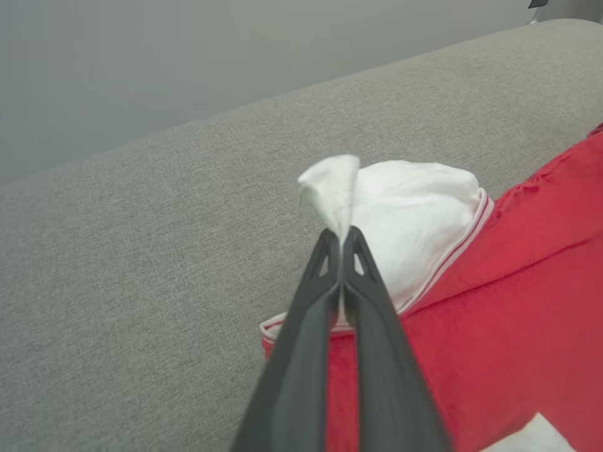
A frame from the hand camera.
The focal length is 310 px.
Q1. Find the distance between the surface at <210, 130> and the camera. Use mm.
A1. Its depth is about 305 mm.

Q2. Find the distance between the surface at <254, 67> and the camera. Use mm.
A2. Its depth is about 499 mm.

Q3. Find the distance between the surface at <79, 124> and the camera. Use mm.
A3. Its depth is about 472 mm.

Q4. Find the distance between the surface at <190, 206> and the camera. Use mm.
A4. Its depth is about 243 mm.

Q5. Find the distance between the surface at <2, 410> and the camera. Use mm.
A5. Its depth is about 178 mm.

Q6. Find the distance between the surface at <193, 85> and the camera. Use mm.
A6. Its depth is about 487 mm.

